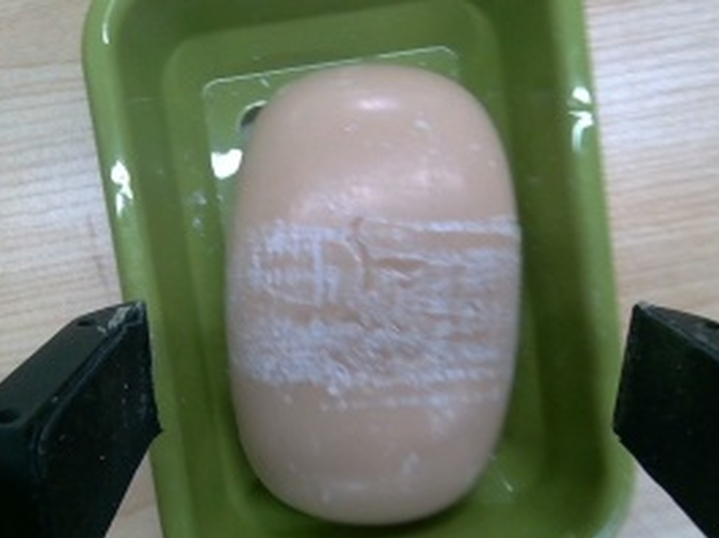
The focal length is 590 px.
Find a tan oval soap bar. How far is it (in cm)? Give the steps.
Pixel: (370, 275)
Opposite edges: (371, 66), (371, 523)
Apparent size = 523 - 66 = 457 px
Actual size ≈ 8.3 cm
Distance = focal length × actual size / apparent size = 590 × 8.3 / 457 = 10.7 cm
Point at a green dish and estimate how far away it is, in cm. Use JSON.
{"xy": [191, 61], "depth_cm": 12.7}
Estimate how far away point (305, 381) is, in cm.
11.0
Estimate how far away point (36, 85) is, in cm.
14.0
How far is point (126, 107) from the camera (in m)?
0.111
